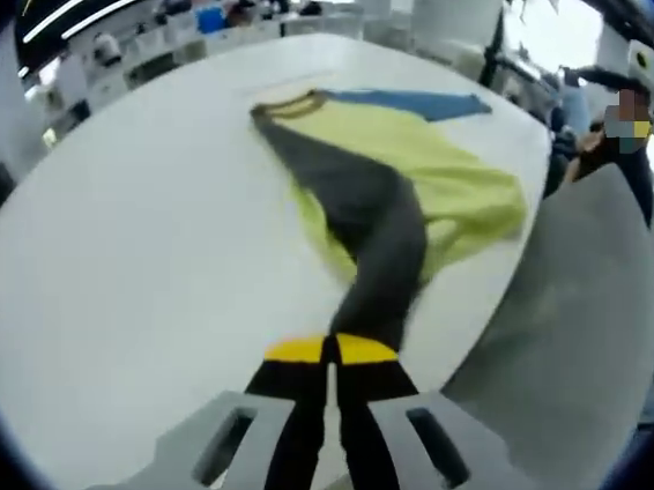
<question>What is the depth value of the white table near 147,238 (mm)? A rough figure will do. Leave out the unit.</question>
<answer>237</answer>
<question>What depth does the camera see the blue template near 418,103 at (mm)? A rough figure will do. Leave out the unit.</question>
<answer>431</answer>
<question>Quick one: the shirt near 436,175 nearer the lens than the surface at 369,125?</question>
<answer>Yes</answer>
<question>what is distance of the surface at 276,294 to the camera
(Unit: mm) A rough figure will do. Leave out the unit.</question>
<answer>211</answer>
<question>How far from the shirt near 436,175 is the white table near 147,238 (mm)? A rough figure will do. Leave out the unit.</question>
<answer>361</answer>
<question>What is the distance between the surface at 459,318 and the blue template near 418,103, measured point to point (mm)? A rough figure will do. Leave out the unit.</question>
<answer>440</answer>
<question>What's the z-distance of the surface at 409,340 from the camera (mm)? A rough figure will do. Leave out the unit.</question>
<answer>190</answer>
<question>Relative to the camera, is the surface at 438,266 nearer than the surface at 288,151?</question>
<answer>Yes</answer>
